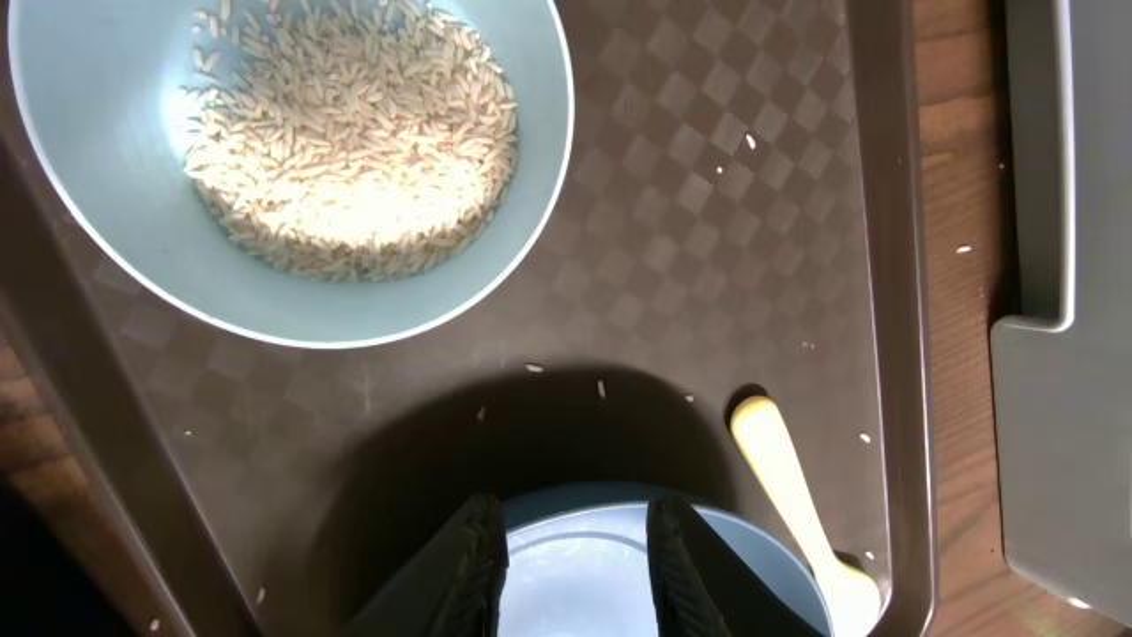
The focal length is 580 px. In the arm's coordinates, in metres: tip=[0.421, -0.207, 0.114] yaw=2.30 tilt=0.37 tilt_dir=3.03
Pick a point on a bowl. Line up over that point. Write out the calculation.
Bowl: at (99, 53)
Going straight down, the gripper lands at: (476, 346)
Gap right in the image ~ -0.091 m
Gap up in the image ~ 0.084 m
Image right, in the arm's axes = (cos(yaw), sin(yaw)) = (cos(2.30), sin(2.30)) = (-0.666, 0.746)
Image up, in the arm's axes = (-sin(yaw), cos(yaw)) = (-0.746, -0.666)
Move = gap right * image right + gap up * image up = -0.091 * (-0.666, 0.746) + 0.084 * (-0.746, -0.666) = (-0.002, -0.124) m
Goal = tip + move = (0.421, -0.207) + (-0.002, -0.124) = (0.419, -0.331) m
Length of the move = sqrt((-0.002)**2 + (-0.124)**2) = 0.124 m
Already lined up (within 0.02 m)? 0.124 >= 0.02, so no
